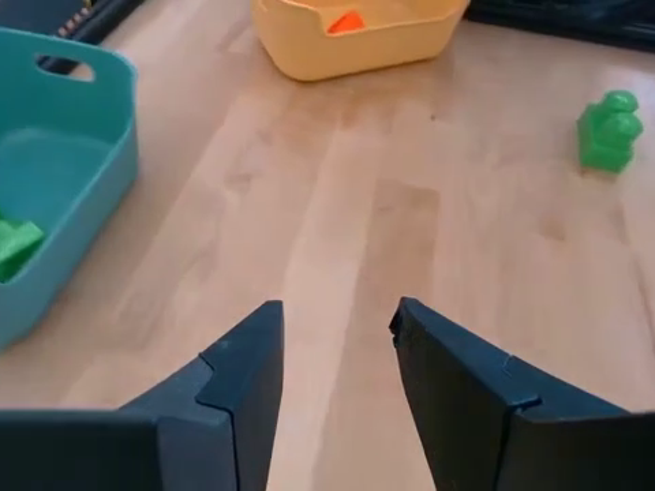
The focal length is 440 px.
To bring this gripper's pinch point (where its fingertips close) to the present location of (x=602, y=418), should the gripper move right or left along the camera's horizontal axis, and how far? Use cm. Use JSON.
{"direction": "right", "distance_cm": 2.4}

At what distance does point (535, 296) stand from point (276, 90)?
275mm

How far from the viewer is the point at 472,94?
0.429 meters

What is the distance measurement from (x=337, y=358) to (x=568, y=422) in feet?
0.706

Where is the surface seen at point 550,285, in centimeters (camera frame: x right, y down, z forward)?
(14.9, 2.7, 30.5)

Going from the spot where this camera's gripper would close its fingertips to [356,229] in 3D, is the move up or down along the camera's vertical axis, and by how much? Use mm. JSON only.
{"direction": "up", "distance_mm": 31}

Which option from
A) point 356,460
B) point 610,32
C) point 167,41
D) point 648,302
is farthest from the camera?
point 610,32

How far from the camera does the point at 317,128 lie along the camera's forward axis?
0.378 m

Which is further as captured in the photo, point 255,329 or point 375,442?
point 375,442

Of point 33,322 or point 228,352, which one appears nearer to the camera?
point 228,352

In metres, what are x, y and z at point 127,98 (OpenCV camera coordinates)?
(-0.135, -0.099, 0.290)

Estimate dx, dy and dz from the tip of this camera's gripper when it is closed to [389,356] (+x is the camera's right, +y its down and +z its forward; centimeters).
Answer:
(3.3, 4.5, 15.2)

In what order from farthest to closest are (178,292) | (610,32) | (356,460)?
(610,32), (178,292), (356,460)

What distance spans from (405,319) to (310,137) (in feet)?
0.973

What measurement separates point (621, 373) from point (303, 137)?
274 mm

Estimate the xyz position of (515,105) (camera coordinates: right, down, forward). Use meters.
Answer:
(0.174, -0.130, 0.424)

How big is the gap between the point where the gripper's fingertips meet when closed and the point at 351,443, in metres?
0.147

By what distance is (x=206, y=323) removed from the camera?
0.857 feet

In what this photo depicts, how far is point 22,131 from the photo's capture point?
328 millimetres

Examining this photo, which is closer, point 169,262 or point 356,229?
point 169,262

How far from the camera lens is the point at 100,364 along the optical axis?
0.238 m

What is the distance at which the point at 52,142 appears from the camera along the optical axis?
331 millimetres

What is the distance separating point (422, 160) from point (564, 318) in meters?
0.157

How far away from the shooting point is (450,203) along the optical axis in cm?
34.2

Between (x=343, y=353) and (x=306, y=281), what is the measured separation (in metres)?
0.054

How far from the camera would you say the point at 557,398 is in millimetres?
62

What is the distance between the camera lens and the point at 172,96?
38.6 cm
